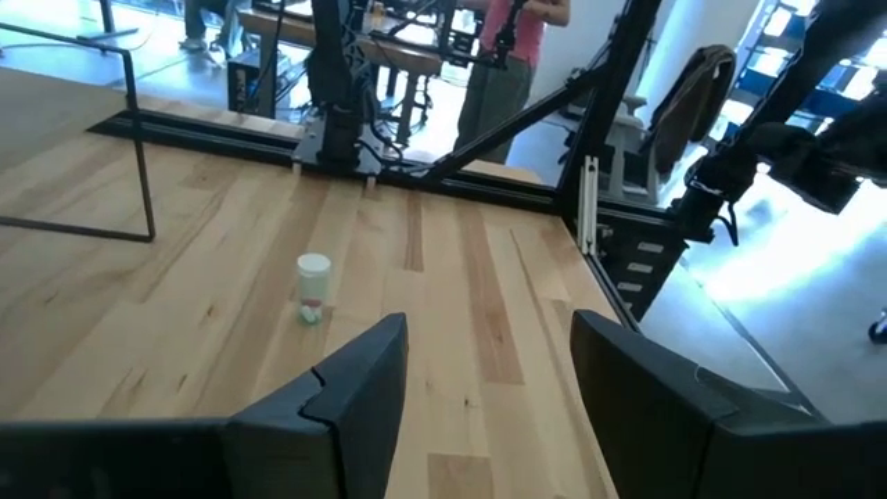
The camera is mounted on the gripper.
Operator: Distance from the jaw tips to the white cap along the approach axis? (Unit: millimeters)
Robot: 253 mm
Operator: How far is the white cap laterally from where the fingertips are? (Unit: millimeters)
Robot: left by 125 mm
